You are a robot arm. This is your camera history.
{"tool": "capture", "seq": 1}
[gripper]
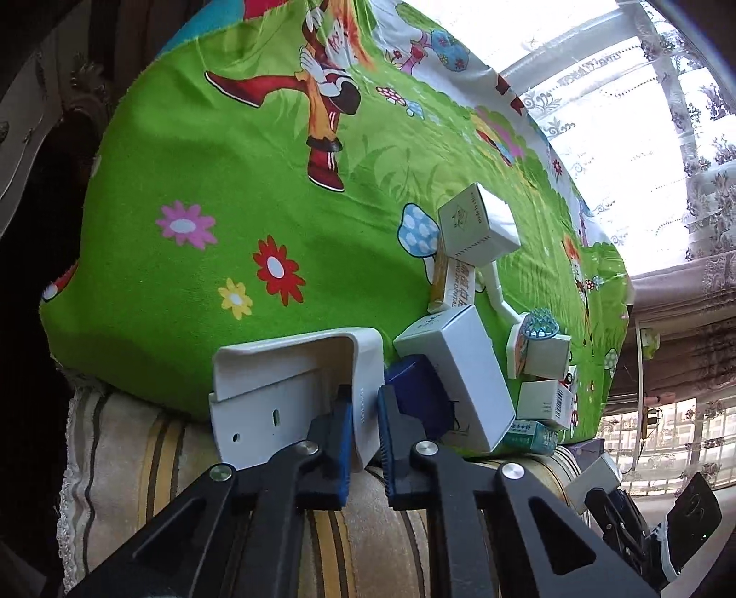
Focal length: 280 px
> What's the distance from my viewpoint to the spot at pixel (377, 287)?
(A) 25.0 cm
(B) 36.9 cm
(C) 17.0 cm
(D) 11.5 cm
(C)
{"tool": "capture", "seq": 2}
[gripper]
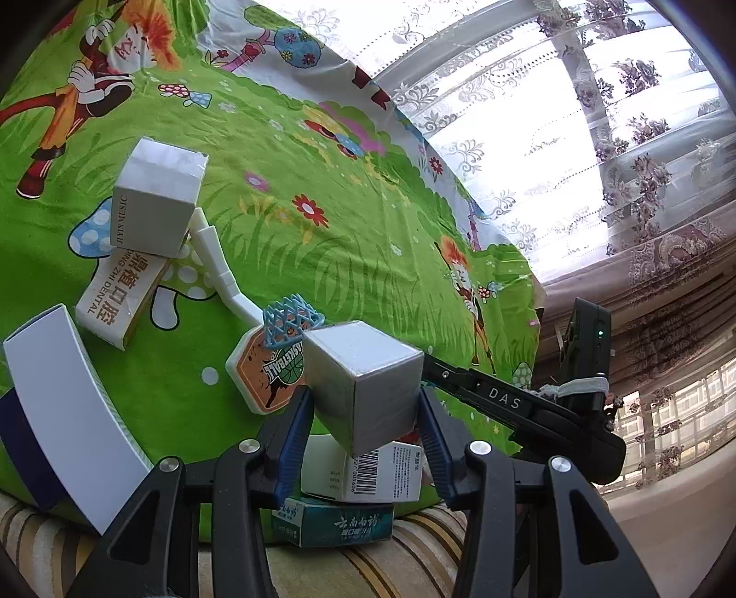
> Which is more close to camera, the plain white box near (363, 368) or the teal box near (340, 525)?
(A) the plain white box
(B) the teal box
(A)
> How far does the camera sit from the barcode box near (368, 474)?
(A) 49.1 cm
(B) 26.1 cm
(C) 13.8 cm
(C)
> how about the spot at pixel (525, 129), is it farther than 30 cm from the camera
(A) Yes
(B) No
(A)
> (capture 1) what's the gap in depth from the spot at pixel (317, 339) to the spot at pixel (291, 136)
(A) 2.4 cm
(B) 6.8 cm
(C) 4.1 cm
(C)
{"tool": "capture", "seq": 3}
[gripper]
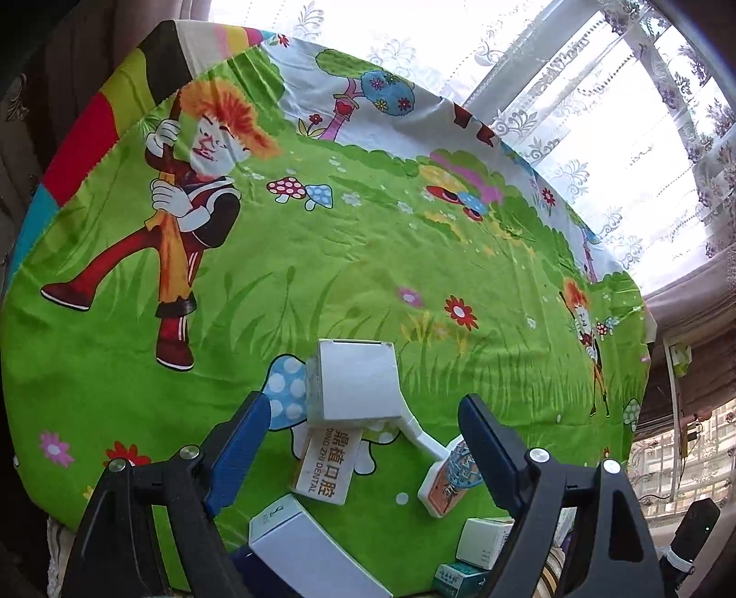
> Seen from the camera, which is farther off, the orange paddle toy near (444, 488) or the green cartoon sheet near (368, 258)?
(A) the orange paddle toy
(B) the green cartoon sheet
(B)
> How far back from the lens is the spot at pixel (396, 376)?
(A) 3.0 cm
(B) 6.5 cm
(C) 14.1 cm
(C)
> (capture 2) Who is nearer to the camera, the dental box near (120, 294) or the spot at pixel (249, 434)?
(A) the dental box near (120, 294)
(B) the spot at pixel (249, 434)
(A)
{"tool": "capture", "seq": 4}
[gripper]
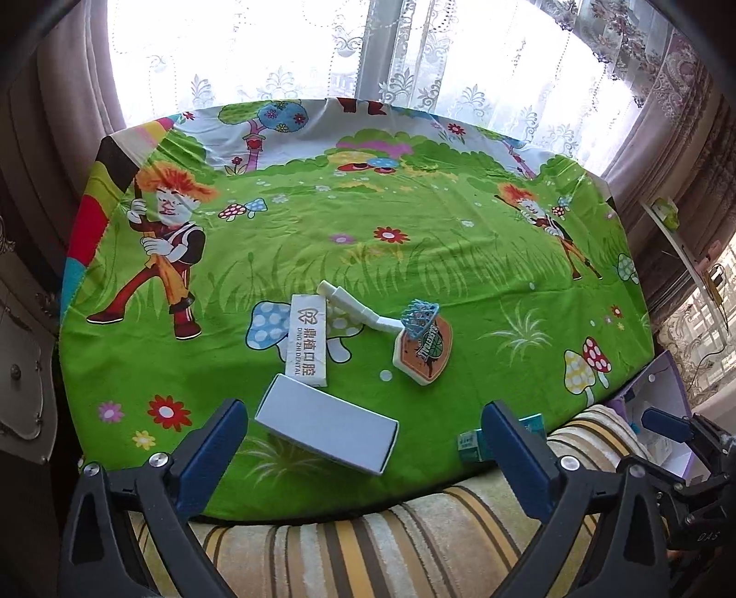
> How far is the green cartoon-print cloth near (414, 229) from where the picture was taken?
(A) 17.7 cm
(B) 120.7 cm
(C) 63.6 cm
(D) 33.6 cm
(D)
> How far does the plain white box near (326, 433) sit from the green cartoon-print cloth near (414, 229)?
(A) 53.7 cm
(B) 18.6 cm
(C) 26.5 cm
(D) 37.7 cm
(C)
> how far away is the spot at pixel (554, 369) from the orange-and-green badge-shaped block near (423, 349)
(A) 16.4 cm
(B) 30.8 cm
(A)
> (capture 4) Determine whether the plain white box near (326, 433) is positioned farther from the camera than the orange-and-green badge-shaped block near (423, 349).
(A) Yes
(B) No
(B)
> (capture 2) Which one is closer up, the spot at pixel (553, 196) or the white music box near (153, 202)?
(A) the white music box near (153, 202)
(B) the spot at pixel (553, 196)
(A)
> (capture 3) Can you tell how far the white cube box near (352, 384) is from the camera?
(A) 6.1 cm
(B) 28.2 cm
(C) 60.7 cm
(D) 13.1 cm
(D)
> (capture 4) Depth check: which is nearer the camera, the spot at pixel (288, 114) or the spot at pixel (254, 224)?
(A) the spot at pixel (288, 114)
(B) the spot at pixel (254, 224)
(B)
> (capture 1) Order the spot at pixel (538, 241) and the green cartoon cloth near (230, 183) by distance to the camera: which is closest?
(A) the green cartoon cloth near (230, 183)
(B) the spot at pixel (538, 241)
(A)
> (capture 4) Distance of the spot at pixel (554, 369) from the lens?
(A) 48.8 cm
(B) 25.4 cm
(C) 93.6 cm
(B)
